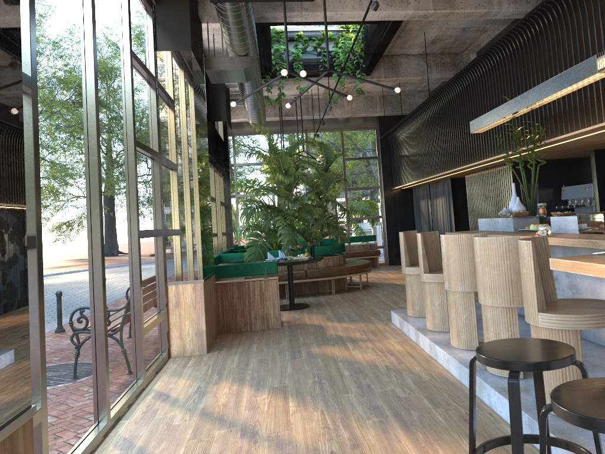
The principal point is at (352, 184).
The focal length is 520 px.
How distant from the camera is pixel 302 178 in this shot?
406 inches

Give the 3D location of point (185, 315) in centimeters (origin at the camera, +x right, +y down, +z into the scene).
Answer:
(-176, 138, 554)

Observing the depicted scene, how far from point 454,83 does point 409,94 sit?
489cm

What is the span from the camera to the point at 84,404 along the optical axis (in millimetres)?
3284

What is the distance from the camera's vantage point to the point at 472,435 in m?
2.35

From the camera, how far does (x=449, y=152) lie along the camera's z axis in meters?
9.49

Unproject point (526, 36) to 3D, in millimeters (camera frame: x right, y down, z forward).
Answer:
(2104, -1804, 6368)

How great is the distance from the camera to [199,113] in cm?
613

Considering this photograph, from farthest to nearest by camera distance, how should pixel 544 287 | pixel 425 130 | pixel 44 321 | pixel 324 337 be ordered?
1. pixel 425 130
2. pixel 324 337
3. pixel 544 287
4. pixel 44 321

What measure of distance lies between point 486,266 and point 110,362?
2803mm

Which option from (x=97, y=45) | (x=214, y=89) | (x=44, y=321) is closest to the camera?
(x=44, y=321)

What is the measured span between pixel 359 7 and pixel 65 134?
4.50 metres

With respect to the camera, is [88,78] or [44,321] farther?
[88,78]

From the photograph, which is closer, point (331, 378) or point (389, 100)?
point (331, 378)

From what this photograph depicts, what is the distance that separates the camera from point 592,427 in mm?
1491

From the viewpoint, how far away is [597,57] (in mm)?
4110

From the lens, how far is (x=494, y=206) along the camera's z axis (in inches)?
350

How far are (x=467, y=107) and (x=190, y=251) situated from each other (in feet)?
16.5

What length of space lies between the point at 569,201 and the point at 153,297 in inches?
238

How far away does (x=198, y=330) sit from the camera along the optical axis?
555 centimetres

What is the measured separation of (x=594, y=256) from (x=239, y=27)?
4.58 meters

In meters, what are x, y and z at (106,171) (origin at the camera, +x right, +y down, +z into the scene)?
(-1.87, -0.10, 3.99)

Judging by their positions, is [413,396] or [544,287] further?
[413,396]
